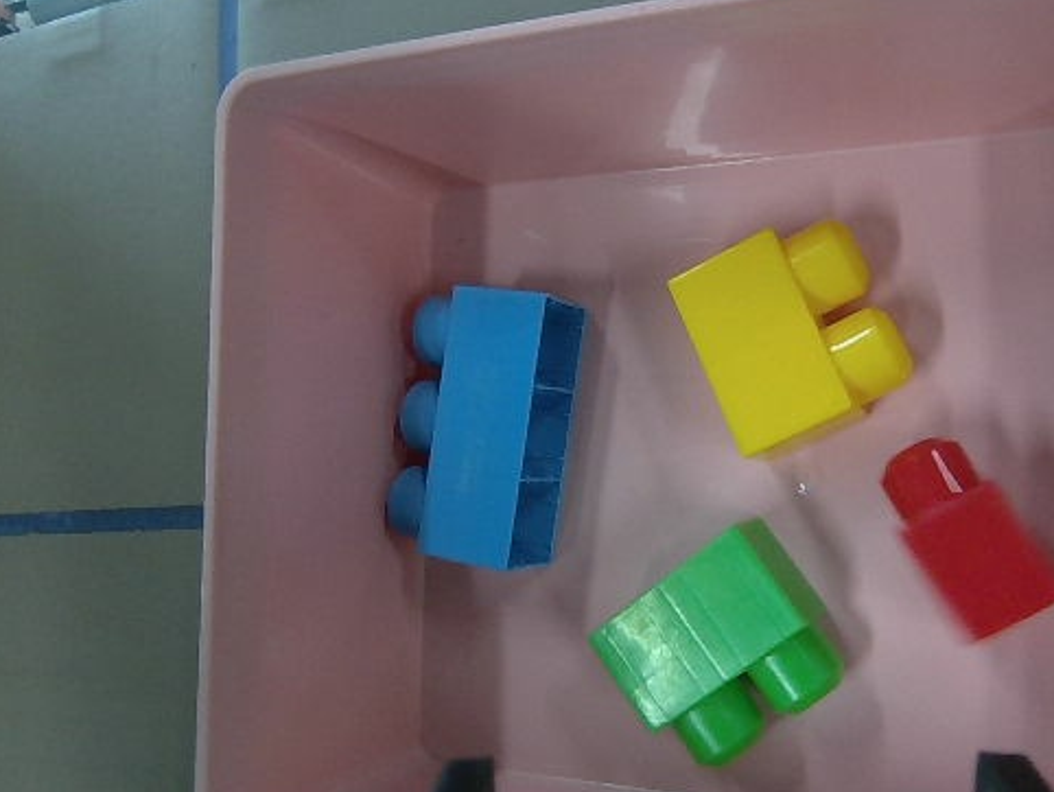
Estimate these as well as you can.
If a pointer landed on the blue block seen at [493, 421] when it was meant for the red block seen at [965, 534], which direction would correct it, left or right?

Right

On which side should I place a label so it sits over the green block seen at [722, 629], right or left?

Right

In which direction, rightward or leftward from the camera, would a sideways sweep of the yellow block seen at [790, 375] bring it into contact with the blue block seen at [493, 421]?

Leftward

If a robot sorting these two by position mixed up its rule and ordered them left-to-right instead of right-to-left, which comes first, the red block seen at [965, 534] or the green block seen at [722, 629]?

The green block

